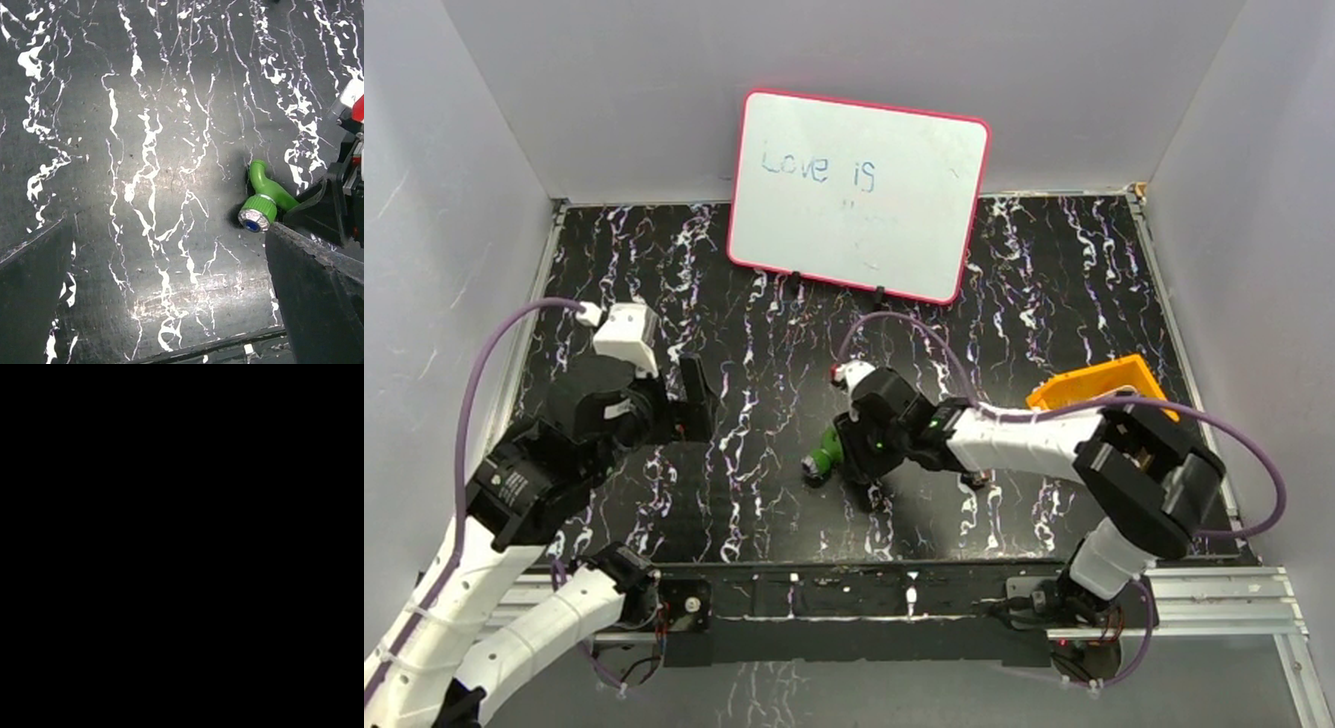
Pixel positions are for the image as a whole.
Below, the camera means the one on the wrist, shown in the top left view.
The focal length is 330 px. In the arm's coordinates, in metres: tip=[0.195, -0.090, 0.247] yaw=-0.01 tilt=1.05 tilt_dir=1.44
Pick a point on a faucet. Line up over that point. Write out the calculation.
Faucet: at (266, 198)
Spot straight below the gripper: (128, 232)
Error right in the image: about 0.158 m
Error up in the image: about 0.039 m
Image right, in the arm's axes = (cos(yaw), sin(yaw)) = (cos(-0.01), sin(-0.01)) = (1.000, -0.010)
Image up, in the arm's axes = (-sin(yaw), cos(yaw)) = (0.010, 1.000)
Move = error right * image right + error up * image up = 0.158 * (1.000, -0.010) + 0.039 * (0.010, 1.000) = (0.158, 0.037) m
New position = tip + move = (0.195, -0.090) + (0.158, 0.037) = (0.353, -0.053) m
Length of the move = sqrt(0.158^2 + 0.037^2) = 0.162 m
Lined up before the move (within 0.02 m)? 0.162 >= 0.02, so no
